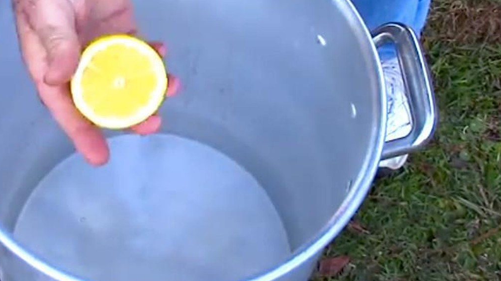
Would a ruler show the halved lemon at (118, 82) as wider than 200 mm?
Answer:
nope
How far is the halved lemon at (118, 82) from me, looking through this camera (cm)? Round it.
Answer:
105 cm
